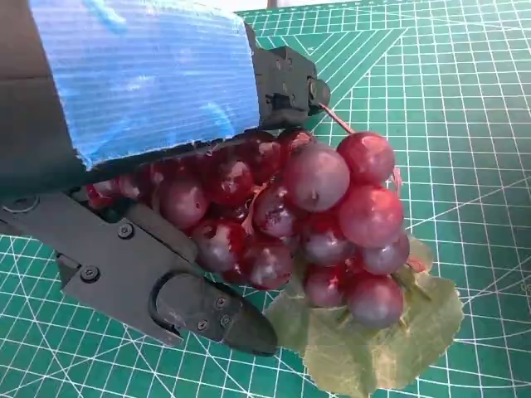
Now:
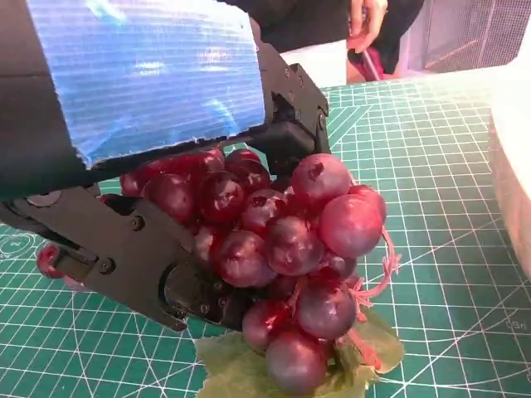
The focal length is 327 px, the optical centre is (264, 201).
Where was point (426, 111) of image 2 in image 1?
[468, 40]
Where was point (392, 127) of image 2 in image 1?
[427, 59]
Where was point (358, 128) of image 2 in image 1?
[389, 57]
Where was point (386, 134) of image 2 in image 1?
[420, 68]
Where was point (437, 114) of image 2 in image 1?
[481, 45]
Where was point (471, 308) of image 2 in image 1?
[489, 268]
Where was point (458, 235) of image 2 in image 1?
[486, 192]
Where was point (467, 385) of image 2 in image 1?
[474, 340]
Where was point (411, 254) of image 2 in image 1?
[434, 210]
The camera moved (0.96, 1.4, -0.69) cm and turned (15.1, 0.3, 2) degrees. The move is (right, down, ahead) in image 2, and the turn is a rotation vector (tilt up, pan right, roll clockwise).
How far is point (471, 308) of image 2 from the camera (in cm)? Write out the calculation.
Same point in image 1: (489, 268)
Lens distortion: small
Corrected for the turn = (489, 268) rotated by (-15.1, -0.3, -2) degrees = (511, 356)
Parallax in y = 356 − 308 = 48 px
Pixels from centre = 356 − 201 = 155 px
Depth = (focal length × move down − pixels from centre × move ahead) ÷ parallax = (327 × 1.4 − 155 × (-0.69)) ÷ 48 = (457.8 − (-106.95)) ÷ 48 = 564.75 ÷ 48 = 11.8 cm
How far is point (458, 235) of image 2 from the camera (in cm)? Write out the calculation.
Same point in image 1: (486, 192)
Lens distortion: small
Corrected for the turn = (486, 192) rotated by (-15.1, -0.3, -2) degrees = (490, 271)
Parallax in y = 271 − 235 = 36 px
Pixels from centre = 271 − 201 = 70 px
Depth = (focal length × move down − pixels from centre × move ahead) ÷ parallax = (327 × 1.4 − 70 × (-0.69)) ÷ 36 = (457.8 − (-48.3)) ÷ 36 = 506.1 ÷ 36 = 14.1 cm
